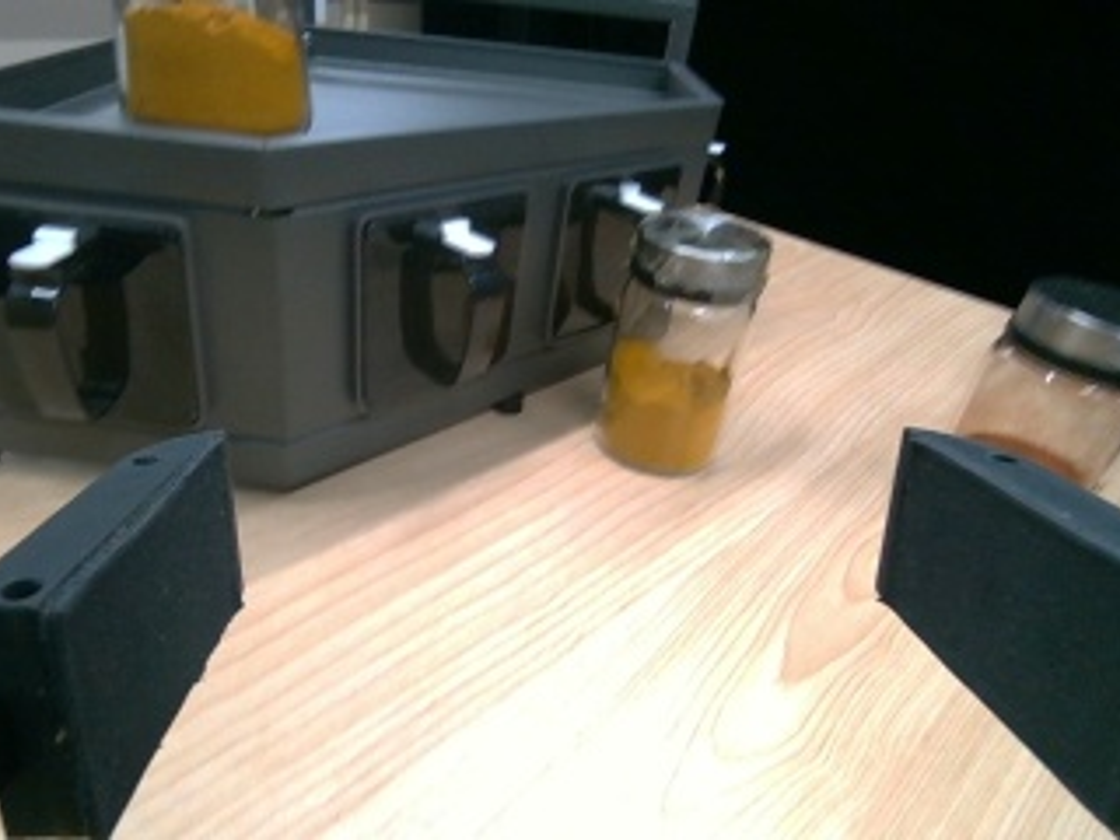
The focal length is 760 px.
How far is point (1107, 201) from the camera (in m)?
0.735
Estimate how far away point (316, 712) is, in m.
0.233
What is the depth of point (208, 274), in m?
0.263
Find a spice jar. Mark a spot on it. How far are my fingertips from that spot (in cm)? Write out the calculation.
Where the fingertips would meet: at (540, 471), depth ≈ 11.4 cm
Spice jar: at (701, 253), depth ≈ 29.6 cm
Forward = object depth - fingertip depth = 29.6 - 11.4 = 18.2 cm
Right of the fingertips ≈ 7.8 cm
Down from the fingertips ≈ -7.3 cm
Total distance = √(forward² + right² + down²) = √(18.2² + 7.8² + (-7.3)²) = 21.1 cm
